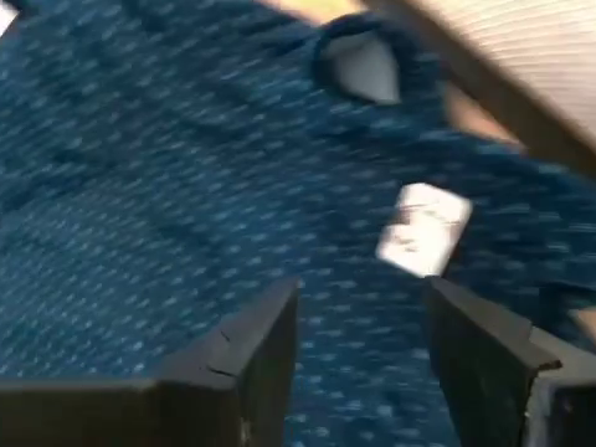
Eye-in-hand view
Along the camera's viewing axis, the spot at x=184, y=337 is 28.1 cm out.
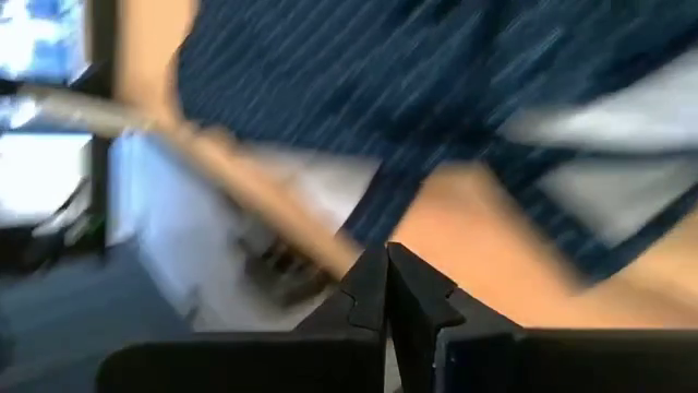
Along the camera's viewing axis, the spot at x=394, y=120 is 21.9 cm out.
